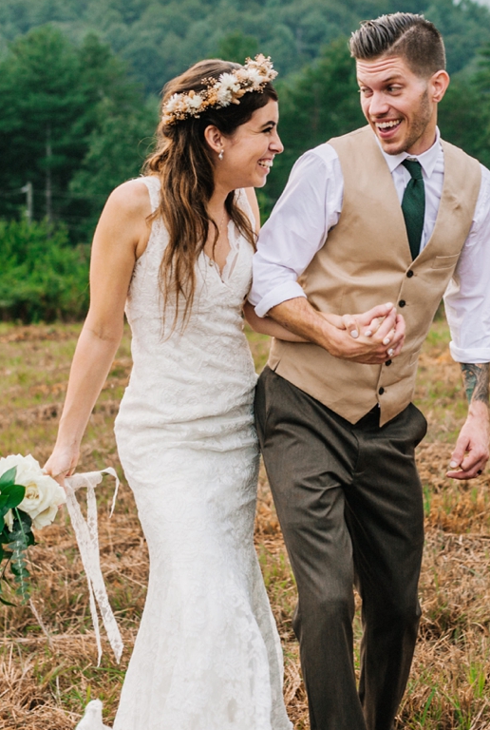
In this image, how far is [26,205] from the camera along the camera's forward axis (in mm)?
54750

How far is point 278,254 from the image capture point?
3164 millimetres

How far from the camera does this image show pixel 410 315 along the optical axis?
325 centimetres

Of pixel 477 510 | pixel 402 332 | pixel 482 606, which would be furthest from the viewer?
pixel 477 510

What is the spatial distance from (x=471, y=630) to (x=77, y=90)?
182 ft

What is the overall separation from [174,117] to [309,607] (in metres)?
1.48

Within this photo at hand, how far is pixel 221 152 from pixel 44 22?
80034 millimetres

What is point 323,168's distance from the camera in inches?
123

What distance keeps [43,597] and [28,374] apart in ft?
20.8

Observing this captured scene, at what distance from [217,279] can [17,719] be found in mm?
1893

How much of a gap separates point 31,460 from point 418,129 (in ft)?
5.01

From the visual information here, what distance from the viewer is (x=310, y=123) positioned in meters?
50.7

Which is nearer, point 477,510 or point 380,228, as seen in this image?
point 380,228

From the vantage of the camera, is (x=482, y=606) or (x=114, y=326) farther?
(x=482, y=606)

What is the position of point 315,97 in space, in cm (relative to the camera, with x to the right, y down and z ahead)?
(336, -1272, 5045)

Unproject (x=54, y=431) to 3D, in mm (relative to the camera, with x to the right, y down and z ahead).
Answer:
(-1513, 521, 8640)

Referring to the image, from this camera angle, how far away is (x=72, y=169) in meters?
56.4

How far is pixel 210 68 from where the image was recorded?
3.23 meters

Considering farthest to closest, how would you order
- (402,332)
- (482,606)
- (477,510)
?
(477,510) → (482,606) → (402,332)

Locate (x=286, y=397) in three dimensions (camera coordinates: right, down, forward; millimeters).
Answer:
(122, 96, 3183)

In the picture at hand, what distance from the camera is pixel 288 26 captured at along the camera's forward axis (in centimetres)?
6995

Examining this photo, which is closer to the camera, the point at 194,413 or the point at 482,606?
the point at 194,413

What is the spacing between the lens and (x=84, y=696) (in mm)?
4082
